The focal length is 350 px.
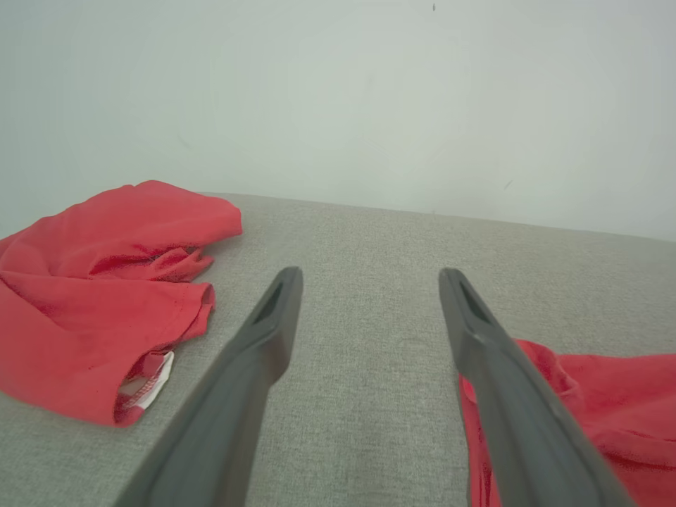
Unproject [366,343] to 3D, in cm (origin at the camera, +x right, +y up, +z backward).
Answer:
(2.0, -6.3, -24.0)

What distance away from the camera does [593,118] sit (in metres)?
0.519

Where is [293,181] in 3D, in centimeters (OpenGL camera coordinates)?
(-8.0, 13.1, -62.5)

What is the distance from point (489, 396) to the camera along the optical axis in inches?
2.93

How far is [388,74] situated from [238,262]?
0.388 metres

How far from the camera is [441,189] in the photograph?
607 millimetres

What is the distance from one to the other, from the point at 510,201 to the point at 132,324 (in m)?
0.602

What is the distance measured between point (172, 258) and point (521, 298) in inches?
11.51

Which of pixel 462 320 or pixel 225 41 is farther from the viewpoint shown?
pixel 225 41

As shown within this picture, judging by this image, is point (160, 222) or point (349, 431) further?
point (160, 222)

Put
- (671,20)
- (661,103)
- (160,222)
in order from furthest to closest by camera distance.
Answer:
(661,103), (671,20), (160,222)

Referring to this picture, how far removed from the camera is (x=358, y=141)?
57.7 centimetres

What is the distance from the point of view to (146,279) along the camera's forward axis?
0.854ft

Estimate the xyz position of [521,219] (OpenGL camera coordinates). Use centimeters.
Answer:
(34.4, 6.4, -62.1)

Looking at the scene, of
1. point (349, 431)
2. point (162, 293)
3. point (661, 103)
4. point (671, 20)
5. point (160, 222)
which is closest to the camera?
point (349, 431)

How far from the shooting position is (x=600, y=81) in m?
0.492

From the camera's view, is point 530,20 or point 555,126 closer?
point 530,20

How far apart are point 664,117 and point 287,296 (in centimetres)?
72.4

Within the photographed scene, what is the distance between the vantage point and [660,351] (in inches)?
9.56

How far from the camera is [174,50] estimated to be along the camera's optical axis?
53.2cm

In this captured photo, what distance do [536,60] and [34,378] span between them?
2.168 ft

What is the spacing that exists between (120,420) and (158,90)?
0.552 m

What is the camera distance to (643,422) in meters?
0.185
